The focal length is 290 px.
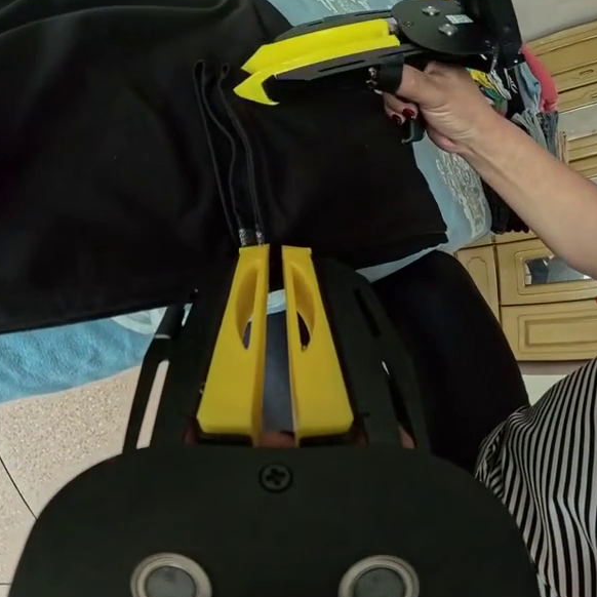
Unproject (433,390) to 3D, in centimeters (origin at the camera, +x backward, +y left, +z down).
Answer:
(-39.2, -19.8, 13.8)

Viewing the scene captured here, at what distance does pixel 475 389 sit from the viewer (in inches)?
14.29

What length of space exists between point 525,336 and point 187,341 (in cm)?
199.8

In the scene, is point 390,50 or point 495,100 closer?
point 390,50

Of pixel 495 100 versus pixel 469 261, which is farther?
pixel 469 261

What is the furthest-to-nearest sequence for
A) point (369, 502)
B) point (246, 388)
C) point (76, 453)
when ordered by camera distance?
point (76, 453), point (246, 388), point (369, 502)

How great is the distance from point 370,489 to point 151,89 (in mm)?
240

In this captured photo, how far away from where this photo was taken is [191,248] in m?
0.17

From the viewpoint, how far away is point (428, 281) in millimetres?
419

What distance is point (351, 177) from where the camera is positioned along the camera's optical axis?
26.9 centimetres

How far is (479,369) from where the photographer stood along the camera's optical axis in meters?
0.37

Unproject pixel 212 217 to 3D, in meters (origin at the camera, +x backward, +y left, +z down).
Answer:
(-0.182, 0.058, -0.053)

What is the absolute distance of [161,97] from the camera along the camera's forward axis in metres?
0.16

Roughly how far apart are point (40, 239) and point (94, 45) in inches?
5.31

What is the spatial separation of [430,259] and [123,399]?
0.71 m

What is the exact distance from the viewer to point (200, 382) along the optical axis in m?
0.07

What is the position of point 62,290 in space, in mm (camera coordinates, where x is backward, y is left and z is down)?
(-110, 114, 0)

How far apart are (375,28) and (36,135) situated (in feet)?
0.70

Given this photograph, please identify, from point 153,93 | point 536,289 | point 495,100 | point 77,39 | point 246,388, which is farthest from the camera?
point 536,289

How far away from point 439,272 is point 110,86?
0.46 m

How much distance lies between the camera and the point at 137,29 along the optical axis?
12.7 cm

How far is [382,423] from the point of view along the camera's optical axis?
67 millimetres
